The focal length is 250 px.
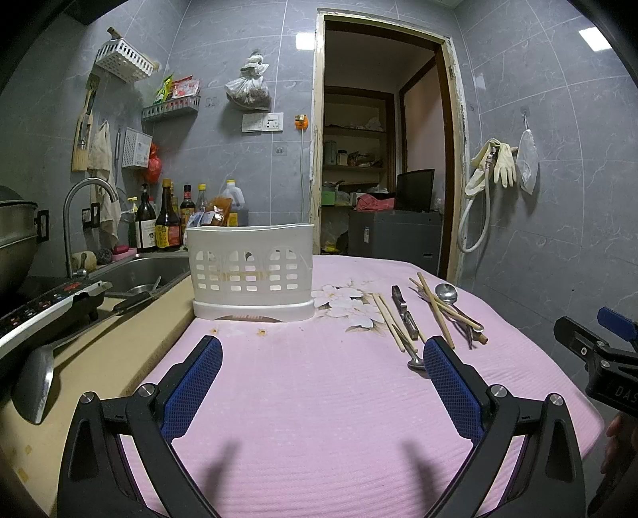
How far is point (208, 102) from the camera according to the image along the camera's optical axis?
805mm

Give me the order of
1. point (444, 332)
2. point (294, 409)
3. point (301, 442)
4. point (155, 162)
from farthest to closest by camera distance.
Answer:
1. point (155, 162)
2. point (444, 332)
3. point (294, 409)
4. point (301, 442)

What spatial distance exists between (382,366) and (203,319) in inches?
10.01

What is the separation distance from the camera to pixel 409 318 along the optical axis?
0.329 metres

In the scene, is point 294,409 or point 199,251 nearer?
point 294,409

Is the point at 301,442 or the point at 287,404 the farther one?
the point at 287,404

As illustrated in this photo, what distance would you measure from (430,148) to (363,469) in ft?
6.130

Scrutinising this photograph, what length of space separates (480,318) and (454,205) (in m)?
0.931

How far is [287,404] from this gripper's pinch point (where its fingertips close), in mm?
91

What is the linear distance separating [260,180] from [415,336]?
2.810 ft

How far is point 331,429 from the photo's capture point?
15.0 centimetres

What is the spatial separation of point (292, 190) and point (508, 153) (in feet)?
3.076

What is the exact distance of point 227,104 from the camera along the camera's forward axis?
0.820 metres

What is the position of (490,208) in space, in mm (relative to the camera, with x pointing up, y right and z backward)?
(285, 813, -940)

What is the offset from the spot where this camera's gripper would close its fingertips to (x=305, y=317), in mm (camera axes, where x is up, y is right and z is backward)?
(-35, -20, -212)

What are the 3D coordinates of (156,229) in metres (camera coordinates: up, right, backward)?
(0.141, -0.591, -0.733)

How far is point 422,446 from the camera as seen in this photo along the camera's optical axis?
12.7 cm

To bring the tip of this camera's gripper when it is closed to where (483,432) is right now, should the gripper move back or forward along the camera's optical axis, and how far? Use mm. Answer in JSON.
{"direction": "back", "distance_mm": 79}

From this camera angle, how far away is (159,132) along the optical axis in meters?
0.810

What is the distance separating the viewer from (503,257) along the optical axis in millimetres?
872

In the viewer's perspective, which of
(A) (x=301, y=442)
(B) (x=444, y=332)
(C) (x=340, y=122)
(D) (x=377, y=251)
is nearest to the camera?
(A) (x=301, y=442)

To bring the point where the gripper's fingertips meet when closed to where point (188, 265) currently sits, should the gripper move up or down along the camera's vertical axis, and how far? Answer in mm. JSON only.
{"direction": "up", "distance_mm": 43}

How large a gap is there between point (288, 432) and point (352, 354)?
12.3 centimetres

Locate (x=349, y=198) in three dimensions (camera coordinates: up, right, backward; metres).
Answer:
(0.641, 0.268, -2.172)

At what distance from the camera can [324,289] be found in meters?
0.452

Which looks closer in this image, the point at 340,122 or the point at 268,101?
the point at 268,101

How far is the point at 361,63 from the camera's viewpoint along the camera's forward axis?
1657 millimetres
